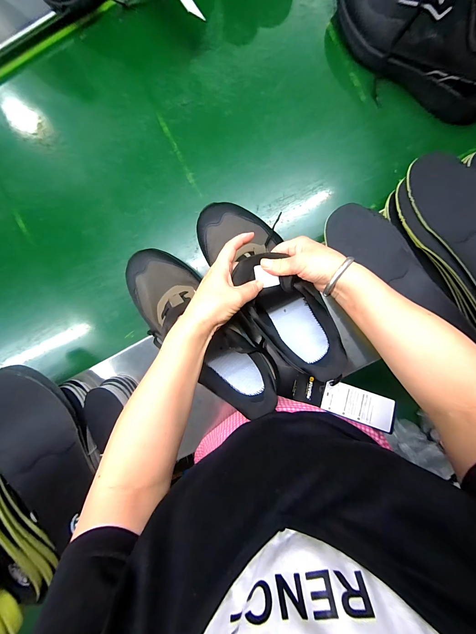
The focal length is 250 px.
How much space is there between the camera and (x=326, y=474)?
0.197 m

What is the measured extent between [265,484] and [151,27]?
0.726m

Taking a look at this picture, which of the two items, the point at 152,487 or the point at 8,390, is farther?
the point at 8,390

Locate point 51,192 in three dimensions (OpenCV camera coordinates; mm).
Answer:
(-372, -249, 507)

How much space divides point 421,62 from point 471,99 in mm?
103

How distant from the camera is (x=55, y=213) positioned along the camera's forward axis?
512mm

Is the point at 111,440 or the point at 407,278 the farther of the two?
the point at 407,278

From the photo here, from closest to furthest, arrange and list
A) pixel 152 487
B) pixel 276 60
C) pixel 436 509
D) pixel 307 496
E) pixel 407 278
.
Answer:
pixel 436 509 < pixel 307 496 < pixel 152 487 < pixel 407 278 < pixel 276 60

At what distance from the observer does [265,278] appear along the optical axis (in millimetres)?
335

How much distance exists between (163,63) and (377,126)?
15.89 inches

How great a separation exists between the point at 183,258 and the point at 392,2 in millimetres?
507

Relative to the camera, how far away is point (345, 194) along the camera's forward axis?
1.548 feet

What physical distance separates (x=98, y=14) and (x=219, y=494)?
766 mm

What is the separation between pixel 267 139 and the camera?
46.6cm

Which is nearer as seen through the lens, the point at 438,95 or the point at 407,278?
the point at 407,278

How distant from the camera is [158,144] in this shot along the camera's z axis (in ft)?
1.558

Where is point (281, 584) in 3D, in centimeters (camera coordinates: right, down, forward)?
(2.4, 14.8, 14.0)

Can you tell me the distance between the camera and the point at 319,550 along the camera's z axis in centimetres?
15.2

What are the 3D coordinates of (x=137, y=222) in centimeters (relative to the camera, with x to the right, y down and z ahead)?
(-20.5, -19.3, 51.6)

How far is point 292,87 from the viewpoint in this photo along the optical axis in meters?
0.457

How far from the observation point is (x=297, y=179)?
472mm

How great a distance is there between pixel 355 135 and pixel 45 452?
2.504 ft

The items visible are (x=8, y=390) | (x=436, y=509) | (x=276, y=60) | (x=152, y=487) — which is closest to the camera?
(x=436, y=509)
